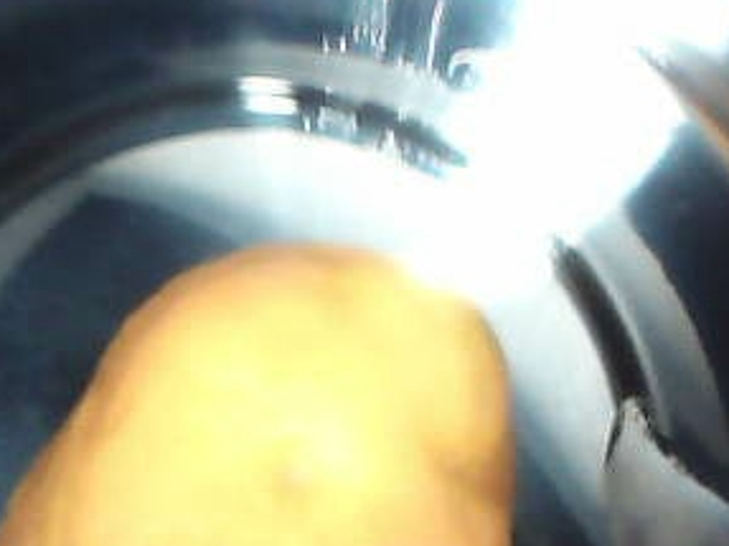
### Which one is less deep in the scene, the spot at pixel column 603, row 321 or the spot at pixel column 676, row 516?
The spot at pixel column 676, row 516

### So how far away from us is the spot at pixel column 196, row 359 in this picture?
12.8 cm

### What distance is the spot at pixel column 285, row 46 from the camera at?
19.2 cm

